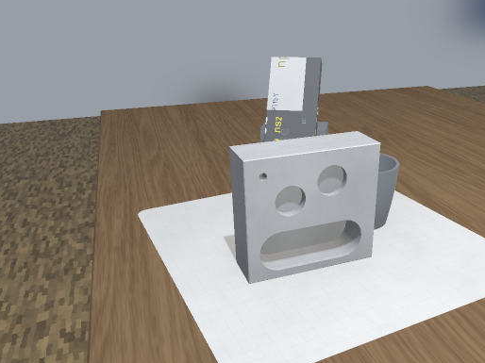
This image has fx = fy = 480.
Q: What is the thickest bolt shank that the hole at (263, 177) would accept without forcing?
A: 0.6 centimeters
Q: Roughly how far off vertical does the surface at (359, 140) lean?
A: 89 degrees
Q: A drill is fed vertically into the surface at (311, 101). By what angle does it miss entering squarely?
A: 59 degrees
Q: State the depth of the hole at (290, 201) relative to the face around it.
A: 0.8 centimeters
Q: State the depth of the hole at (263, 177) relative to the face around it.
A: 0.9 centimeters
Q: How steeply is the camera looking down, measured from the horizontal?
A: 21 degrees
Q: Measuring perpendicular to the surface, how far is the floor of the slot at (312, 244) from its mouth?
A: 2.8 centimeters
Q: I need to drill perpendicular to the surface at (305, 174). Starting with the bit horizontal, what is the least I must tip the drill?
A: 0 degrees
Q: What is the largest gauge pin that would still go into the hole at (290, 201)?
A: 2.5 centimeters
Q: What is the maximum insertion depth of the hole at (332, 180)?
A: 0.6 centimeters
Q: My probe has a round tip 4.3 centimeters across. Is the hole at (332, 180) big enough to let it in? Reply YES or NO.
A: NO
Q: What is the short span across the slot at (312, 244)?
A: 3.5 centimeters
